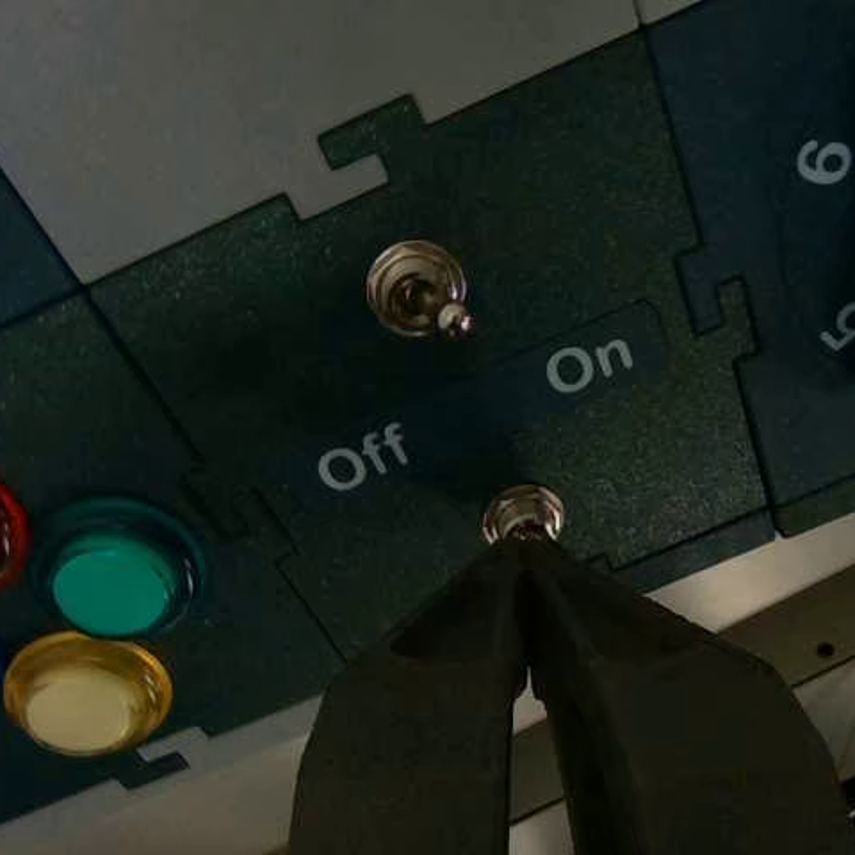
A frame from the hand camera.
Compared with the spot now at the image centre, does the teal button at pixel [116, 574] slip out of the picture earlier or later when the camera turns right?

Earlier.

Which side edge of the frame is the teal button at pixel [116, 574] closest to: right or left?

Left.

